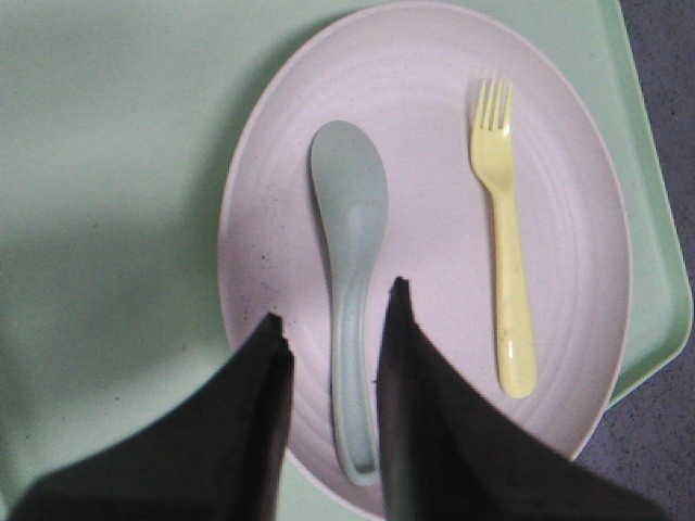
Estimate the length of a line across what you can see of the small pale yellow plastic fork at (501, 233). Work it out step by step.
Real size: about 16.1 cm
Opposite edges: (487, 82), (516, 396)
Size in the image = sqrt((516 - 487)^2 + (396 - 82)^2) = 315 px
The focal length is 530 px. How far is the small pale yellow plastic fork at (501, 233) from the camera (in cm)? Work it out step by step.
Depth = focal length * real size / size in the image = 530 * 16.1 / 315 = 27.1 cm
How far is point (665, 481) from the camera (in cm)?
33.6
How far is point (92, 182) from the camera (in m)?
0.19
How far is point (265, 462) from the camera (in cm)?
8.8
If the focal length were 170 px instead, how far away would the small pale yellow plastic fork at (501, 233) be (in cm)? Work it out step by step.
Depth = focal length * real size / size in the image = 170 * 16.1 / 315 = 8.7 cm
